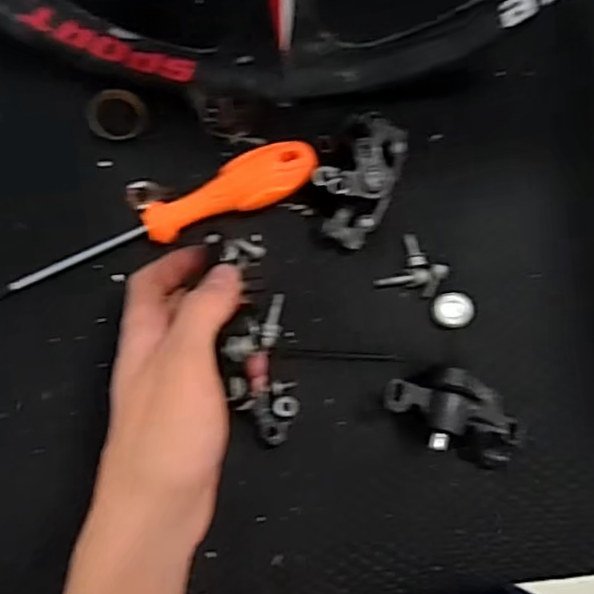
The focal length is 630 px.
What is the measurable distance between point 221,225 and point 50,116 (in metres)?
0.120

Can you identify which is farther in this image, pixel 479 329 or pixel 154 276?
pixel 479 329

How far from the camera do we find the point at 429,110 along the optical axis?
418 mm

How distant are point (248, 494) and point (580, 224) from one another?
26.9cm

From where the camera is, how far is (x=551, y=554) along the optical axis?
1.261 feet

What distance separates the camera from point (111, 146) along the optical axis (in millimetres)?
383

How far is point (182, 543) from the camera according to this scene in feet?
0.860

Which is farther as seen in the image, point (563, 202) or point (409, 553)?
point (563, 202)

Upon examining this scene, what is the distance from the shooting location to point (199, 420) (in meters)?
0.246

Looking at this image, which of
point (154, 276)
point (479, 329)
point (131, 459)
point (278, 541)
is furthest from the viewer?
point (479, 329)

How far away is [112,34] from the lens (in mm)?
369

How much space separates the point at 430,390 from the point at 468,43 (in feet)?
0.674

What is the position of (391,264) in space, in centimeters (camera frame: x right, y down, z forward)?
(5.9, -2.0, 40.3)

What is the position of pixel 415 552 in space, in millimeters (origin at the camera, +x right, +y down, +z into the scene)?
(70, 151, 376)

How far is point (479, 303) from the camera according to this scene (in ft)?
1.326

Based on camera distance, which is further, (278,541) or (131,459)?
(278,541)

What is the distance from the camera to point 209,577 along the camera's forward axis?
356 mm

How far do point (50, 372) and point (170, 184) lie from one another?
132 mm

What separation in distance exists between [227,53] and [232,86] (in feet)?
0.069

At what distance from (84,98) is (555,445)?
35.5 cm

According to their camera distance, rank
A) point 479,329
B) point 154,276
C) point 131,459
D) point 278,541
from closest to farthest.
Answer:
1. point 131,459
2. point 154,276
3. point 278,541
4. point 479,329

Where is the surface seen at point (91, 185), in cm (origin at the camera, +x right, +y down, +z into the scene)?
(-12.4, -6.8, 38.0)

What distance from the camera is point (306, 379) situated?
0.381 m
